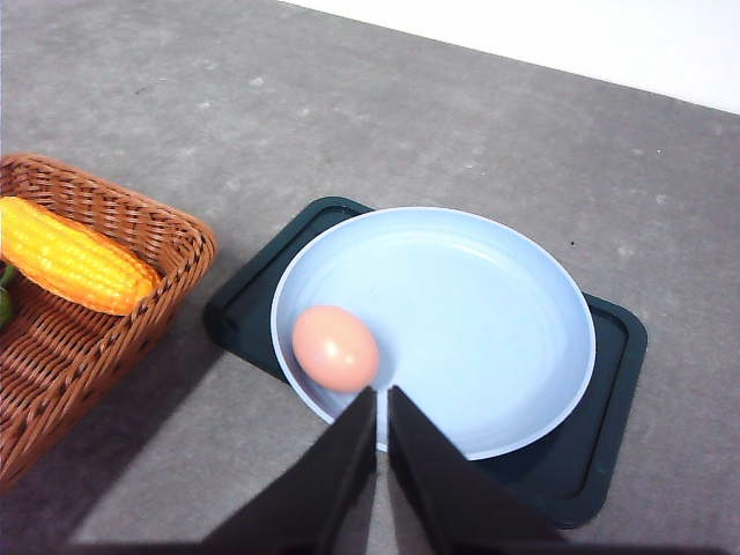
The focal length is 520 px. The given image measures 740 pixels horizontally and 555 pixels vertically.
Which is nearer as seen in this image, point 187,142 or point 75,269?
point 75,269

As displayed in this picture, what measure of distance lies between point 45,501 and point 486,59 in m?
0.60

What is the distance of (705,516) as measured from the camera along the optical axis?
0.28 m

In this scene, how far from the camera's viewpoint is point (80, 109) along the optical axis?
0.52 m

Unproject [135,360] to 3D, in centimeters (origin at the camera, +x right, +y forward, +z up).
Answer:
(-14.3, 30.9, -4.9)

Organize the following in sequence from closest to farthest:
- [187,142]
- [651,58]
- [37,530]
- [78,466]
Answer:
1. [37,530]
2. [78,466]
3. [187,142]
4. [651,58]

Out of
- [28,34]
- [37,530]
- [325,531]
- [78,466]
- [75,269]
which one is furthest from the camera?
[28,34]

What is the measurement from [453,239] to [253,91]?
0.30m

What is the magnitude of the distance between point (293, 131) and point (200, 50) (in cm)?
20.6

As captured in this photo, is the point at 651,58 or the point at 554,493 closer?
the point at 554,493

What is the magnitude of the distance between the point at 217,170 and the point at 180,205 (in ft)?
0.17

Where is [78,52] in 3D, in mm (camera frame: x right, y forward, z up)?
(-348, 605, 258)

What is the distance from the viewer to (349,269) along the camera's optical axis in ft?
1.21

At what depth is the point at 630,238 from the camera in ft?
1.40

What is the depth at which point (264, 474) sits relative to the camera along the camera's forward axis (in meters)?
0.29

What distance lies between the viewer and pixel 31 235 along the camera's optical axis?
326 millimetres

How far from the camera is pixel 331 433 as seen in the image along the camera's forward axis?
9.8 cm

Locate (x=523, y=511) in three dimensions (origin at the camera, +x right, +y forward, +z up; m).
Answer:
(0.020, 0.073, -0.033)

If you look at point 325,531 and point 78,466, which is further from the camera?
point 78,466

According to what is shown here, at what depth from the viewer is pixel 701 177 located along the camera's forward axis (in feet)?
1.59

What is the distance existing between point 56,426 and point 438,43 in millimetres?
593

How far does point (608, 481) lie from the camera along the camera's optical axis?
283mm
